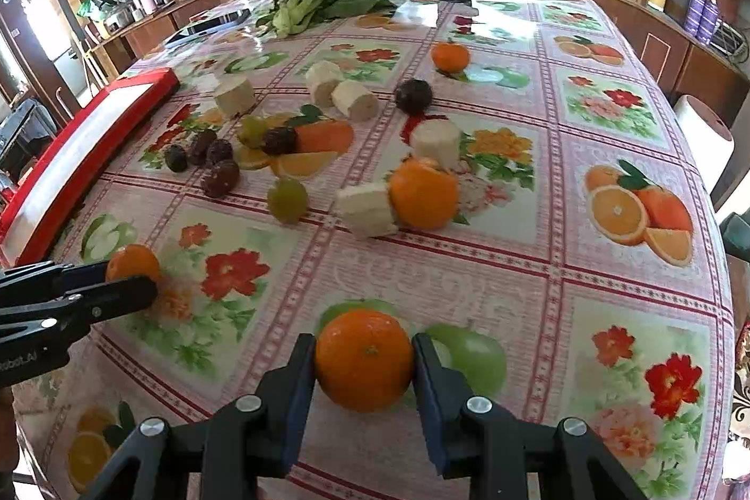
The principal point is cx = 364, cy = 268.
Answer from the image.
Query: Can you work out the 3D position of the green grape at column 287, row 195 relative to the camera? Please use x right, y up, z backward and give the numbers in cm.
Result: -3.9, 3.5, -16.5
